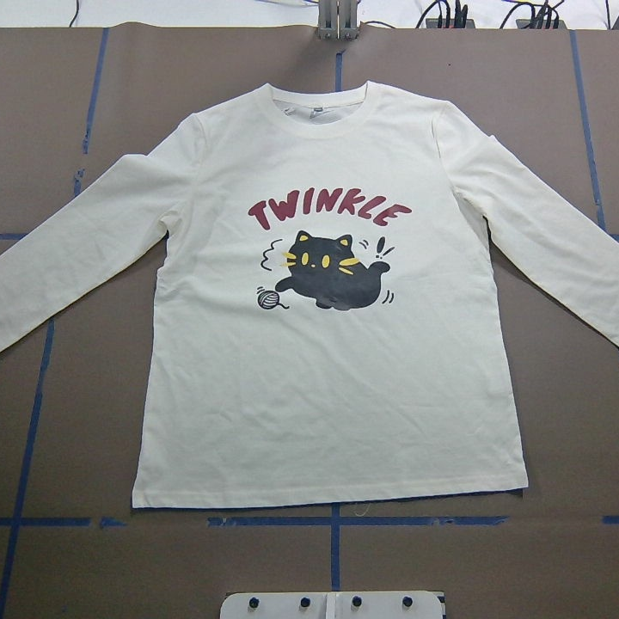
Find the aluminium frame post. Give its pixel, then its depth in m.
(338, 20), 0.990 m
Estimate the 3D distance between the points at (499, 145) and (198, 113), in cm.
48.6
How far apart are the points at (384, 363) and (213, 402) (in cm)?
23.7
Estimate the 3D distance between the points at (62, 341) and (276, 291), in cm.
30.4
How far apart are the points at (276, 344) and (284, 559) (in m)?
0.278
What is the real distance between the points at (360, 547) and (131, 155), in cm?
66.7
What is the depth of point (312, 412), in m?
0.804
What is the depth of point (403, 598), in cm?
71.9
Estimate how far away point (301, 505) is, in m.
0.763
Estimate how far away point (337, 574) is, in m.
0.736
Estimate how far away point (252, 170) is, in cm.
93.6
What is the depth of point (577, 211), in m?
0.924
